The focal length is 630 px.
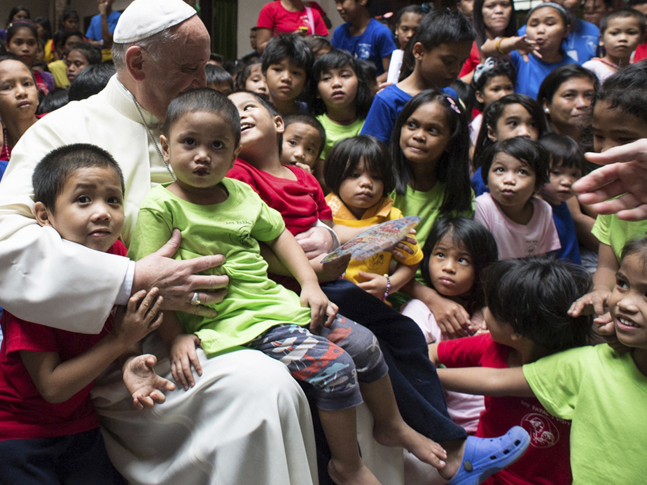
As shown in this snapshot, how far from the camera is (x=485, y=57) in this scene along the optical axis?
498 centimetres

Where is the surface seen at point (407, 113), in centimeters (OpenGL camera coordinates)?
(45, 70, -340)

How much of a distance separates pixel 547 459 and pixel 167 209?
5.40 feet

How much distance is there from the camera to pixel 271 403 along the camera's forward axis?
1.84 metres

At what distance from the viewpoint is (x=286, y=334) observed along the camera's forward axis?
6.48ft

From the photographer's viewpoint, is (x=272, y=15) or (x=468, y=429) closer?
(x=468, y=429)

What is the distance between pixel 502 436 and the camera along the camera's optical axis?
225cm

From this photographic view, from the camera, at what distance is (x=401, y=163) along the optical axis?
3461mm

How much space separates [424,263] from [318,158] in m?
1.03

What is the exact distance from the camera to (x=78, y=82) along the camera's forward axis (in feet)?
10.9

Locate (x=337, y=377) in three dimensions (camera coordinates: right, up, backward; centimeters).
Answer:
(4, -42, -194)

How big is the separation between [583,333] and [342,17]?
4269mm

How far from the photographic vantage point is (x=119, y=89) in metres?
2.32

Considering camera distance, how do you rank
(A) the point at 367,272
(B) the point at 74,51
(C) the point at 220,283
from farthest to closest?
(B) the point at 74,51 → (A) the point at 367,272 → (C) the point at 220,283

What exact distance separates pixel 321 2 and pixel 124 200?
8448mm

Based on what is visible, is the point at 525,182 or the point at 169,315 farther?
the point at 525,182

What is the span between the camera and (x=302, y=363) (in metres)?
1.95

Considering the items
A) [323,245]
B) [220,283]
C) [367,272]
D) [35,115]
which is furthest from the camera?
[35,115]

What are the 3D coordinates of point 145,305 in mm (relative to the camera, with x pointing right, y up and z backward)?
(-519, -184, -1851)

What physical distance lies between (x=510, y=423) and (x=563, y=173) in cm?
176

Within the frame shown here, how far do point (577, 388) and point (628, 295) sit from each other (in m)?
0.39

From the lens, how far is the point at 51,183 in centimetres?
185

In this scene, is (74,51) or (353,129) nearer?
(353,129)
